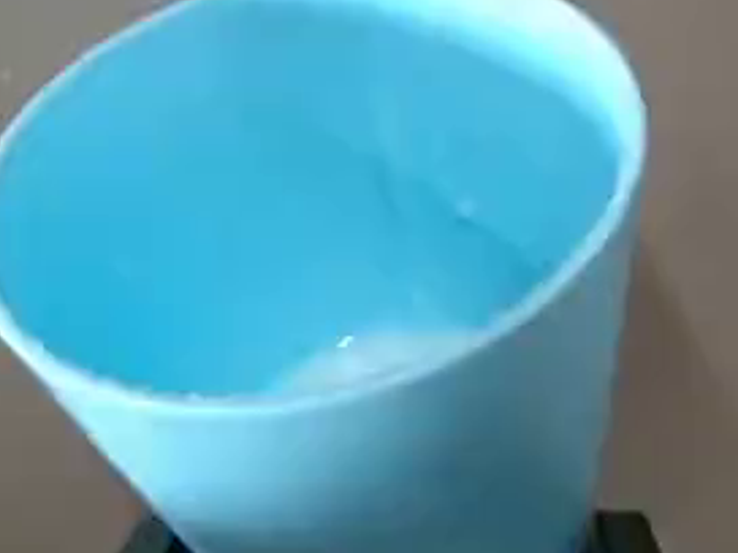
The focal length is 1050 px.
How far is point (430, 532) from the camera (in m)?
0.116
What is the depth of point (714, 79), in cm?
25.2
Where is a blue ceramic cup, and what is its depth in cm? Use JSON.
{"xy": [302, 239], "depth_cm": 16.6}
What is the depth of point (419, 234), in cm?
16.9
